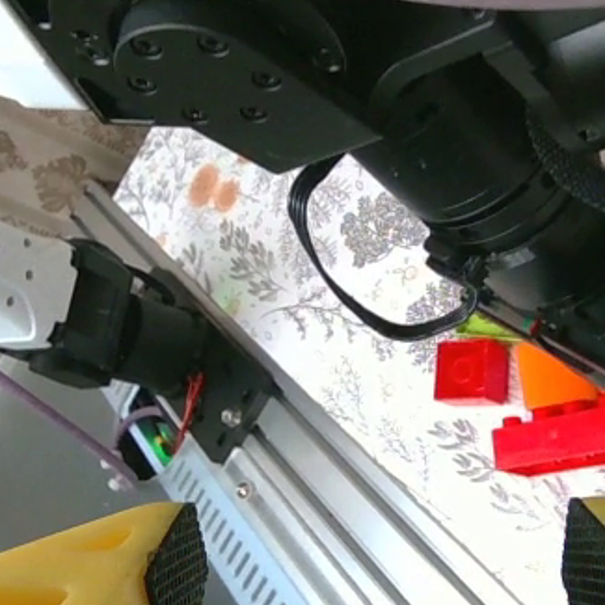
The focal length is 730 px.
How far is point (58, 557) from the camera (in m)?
0.073
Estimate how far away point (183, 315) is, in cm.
53.1
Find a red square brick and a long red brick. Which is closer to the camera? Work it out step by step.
Red square brick: pixel (477, 371), depth ≈ 37.0 cm
Long red brick: pixel (574, 442), depth ≈ 31.3 cm
Comparison: 31.3 < 37.0
Closer: long red brick
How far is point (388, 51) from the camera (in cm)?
15.9
